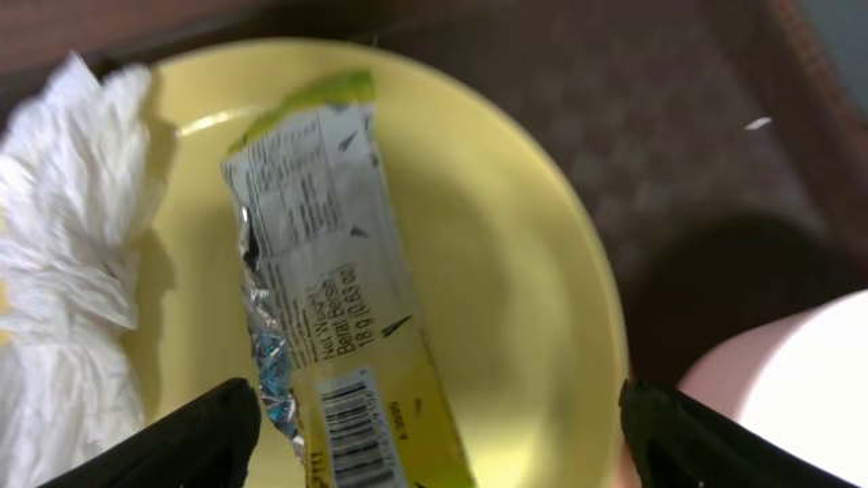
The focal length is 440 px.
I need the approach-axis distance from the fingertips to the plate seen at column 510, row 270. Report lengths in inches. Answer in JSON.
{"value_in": 2.1}
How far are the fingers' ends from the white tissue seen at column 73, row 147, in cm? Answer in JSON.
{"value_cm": 11.5}
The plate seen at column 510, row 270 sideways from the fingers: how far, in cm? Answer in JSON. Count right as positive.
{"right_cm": 2.4}
